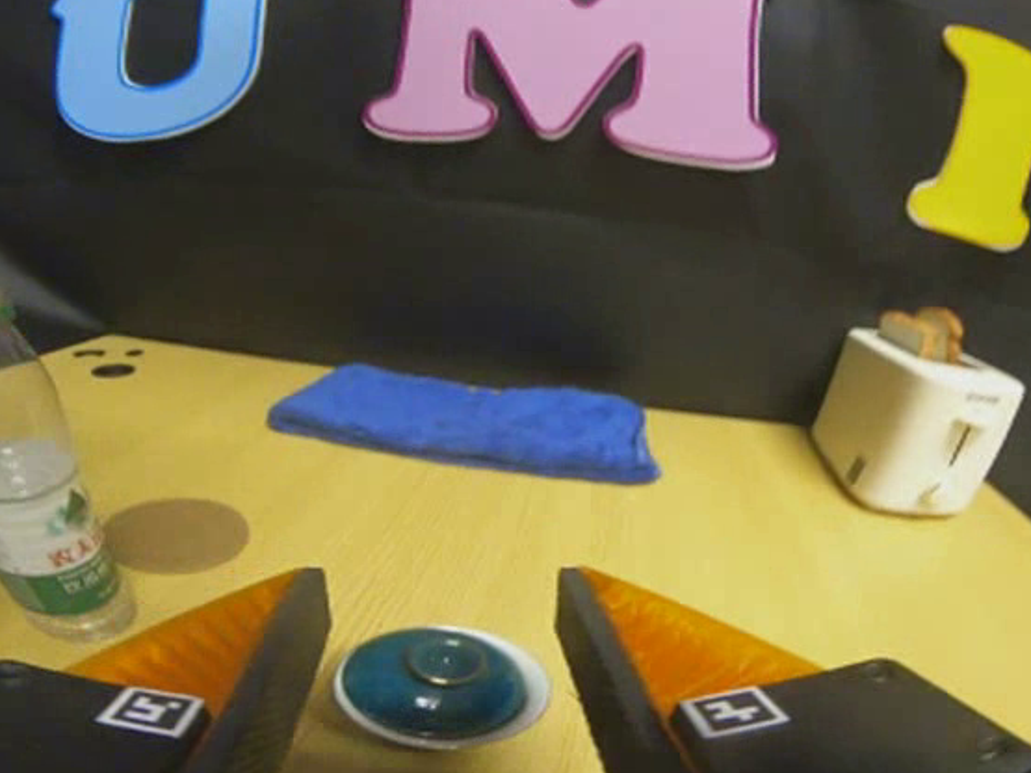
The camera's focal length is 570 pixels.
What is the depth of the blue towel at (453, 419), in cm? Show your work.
Physical size ~ 33.3 cm
Edge pixels: (283, 400), (644, 442)
Size in pixels = sqrt((644 - 283)**2 + (442 - 400)**2) = 363 px
Depth = focal length * physical size / size in pixels = 570 * 33.3 / 363 = 52.3 cm
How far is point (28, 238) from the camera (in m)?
0.548
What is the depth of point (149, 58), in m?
0.457
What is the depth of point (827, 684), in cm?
6.6
